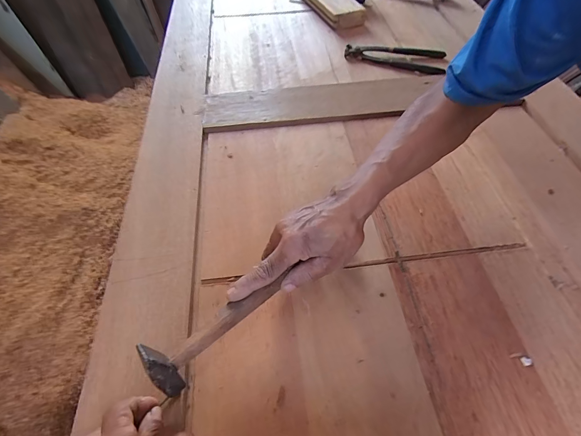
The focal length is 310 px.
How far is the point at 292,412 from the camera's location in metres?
0.32

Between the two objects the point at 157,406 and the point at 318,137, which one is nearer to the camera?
the point at 157,406

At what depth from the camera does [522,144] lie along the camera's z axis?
1.777 ft

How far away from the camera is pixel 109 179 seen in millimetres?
592

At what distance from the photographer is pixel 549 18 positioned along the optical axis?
26.4cm

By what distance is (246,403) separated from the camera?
32.2cm

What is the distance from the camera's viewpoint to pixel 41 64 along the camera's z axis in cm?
73.2

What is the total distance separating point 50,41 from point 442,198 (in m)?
0.88

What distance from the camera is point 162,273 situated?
0.40 m

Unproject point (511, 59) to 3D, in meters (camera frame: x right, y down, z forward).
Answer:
(0.207, -0.149, 0.295)

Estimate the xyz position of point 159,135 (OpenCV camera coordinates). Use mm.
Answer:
(-227, -143, 546)

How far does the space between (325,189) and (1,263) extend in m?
0.48

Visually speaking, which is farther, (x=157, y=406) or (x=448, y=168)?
(x=448, y=168)

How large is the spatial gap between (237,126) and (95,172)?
27.5cm

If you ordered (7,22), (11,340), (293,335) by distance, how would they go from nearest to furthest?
(293,335)
(11,340)
(7,22)

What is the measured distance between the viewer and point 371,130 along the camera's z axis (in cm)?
56.9

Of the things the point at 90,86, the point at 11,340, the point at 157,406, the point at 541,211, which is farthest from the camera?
the point at 90,86

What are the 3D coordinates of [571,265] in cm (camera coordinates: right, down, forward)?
(36.1, 6.1, 40.4)

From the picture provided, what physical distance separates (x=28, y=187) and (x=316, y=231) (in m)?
0.48

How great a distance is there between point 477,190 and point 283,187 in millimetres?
298

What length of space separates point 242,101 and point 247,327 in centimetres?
43.3

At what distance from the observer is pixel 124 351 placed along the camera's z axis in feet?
1.14

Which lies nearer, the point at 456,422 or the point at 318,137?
the point at 456,422
